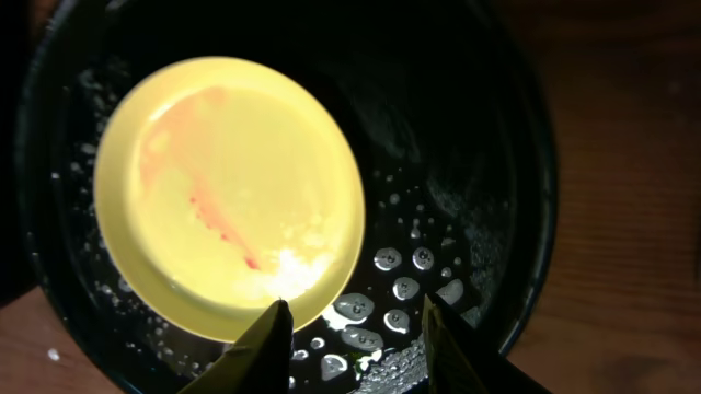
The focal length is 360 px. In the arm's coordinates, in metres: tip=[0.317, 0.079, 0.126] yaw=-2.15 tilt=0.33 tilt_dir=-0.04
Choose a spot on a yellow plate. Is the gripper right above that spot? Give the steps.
Yellow plate: at (230, 206)
Where the gripper would land: (384, 221)
Offset right in the image ~ -0.104 m
Offset up in the image ~ 0.006 m
Image right, in the arm's axes = (cos(yaw), sin(yaw)) = (cos(-2.15), sin(-2.15)) = (-0.547, -0.837)
Image up, in the arm's axes = (-sin(yaw), cos(yaw)) = (0.837, -0.547)
Move = offset right * image right + offset up * image up = -0.104 * (-0.547, -0.837) + 0.006 * (0.837, -0.547) = (0.062, 0.084) m
Target = tip + move = (0.317, 0.079) + (0.062, 0.084) = (0.379, 0.163) m
Distance to move = sqrt(0.062**2 + 0.084**2) = 0.104 m
Lined up (within 0.02 m)? 0.104 >= 0.02, so no
